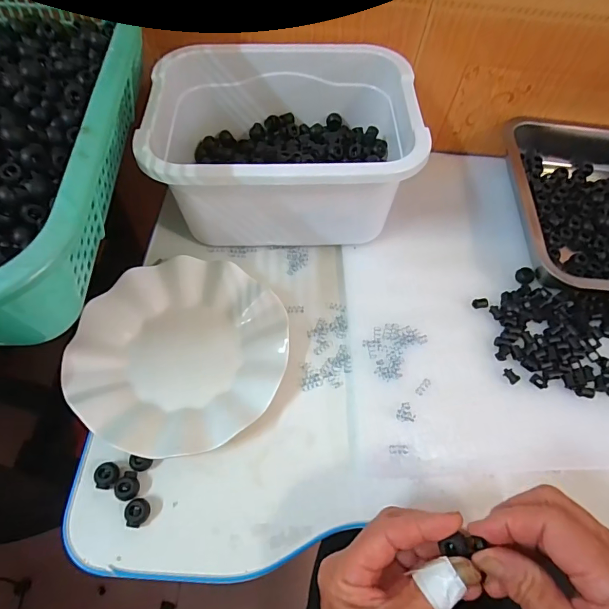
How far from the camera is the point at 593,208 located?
478mm

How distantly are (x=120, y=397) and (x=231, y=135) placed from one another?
324mm

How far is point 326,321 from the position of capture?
405 millimetres

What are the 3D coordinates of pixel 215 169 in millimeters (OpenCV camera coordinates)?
(-71, -108, 328)

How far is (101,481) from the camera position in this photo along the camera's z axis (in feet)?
1.029

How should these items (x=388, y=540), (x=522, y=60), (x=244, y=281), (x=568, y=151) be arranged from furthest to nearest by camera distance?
1. (x=568, y=151)
2. (x=522, y=60)
3. (x=244, y=281)
4. (x=388, y=540)

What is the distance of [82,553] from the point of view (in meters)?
0.300

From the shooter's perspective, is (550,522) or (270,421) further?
(270,421)

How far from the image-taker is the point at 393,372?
1.213ft

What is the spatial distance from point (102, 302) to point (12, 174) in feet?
0.431

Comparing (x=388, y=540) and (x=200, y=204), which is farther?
(x=200, y=204)

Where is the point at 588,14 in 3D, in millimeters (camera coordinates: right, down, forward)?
(281, -288, 407)

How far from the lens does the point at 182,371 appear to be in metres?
0.373

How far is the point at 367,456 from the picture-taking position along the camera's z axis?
0.341 m

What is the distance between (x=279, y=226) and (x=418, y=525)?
0.916ft

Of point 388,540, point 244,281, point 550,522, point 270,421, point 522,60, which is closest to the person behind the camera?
point 550,522

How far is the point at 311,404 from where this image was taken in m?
0.365

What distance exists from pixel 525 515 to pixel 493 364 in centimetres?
17.1

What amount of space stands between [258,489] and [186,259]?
222 millimetres

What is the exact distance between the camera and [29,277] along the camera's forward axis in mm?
187

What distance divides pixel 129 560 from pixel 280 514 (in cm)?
11.3

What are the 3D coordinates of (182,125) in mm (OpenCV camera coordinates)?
(-137, -200, 458)

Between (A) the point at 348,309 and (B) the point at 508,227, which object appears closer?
(A) the point at 348,309
